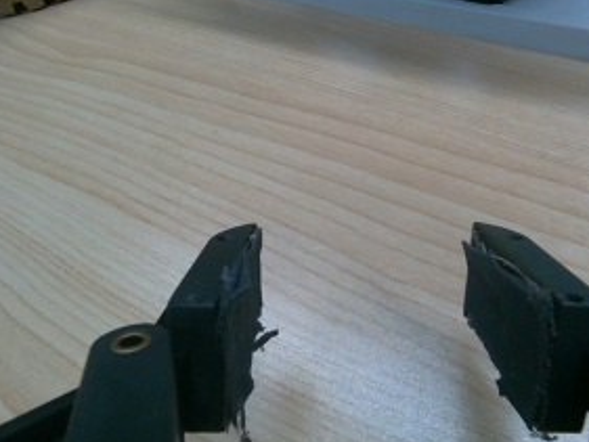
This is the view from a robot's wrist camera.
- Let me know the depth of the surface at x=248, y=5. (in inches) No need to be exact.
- Maybe 10 inches.
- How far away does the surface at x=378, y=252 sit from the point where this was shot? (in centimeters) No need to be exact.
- It's about 14 centimeters away.
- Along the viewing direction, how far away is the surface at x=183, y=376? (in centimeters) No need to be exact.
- Looks like 7 centimeters.
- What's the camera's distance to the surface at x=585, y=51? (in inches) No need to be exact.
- Maybe 7 inches.
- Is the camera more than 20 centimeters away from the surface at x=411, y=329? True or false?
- false
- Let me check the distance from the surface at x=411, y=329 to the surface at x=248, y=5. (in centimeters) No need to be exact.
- The distance is about 21 centimeters.
